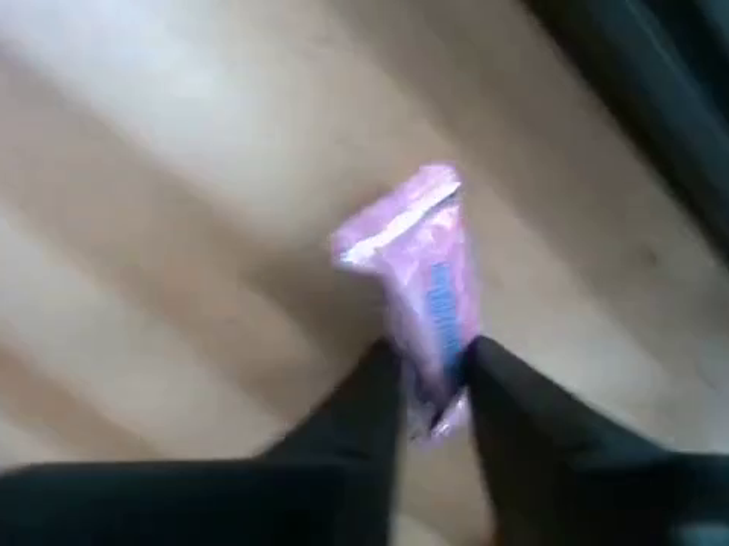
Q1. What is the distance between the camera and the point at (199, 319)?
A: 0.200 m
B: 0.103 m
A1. B

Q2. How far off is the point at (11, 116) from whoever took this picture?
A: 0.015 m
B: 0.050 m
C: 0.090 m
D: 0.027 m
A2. C

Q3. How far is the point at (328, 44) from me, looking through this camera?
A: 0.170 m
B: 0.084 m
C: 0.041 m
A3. B

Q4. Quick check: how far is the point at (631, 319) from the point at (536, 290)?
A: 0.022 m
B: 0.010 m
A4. A

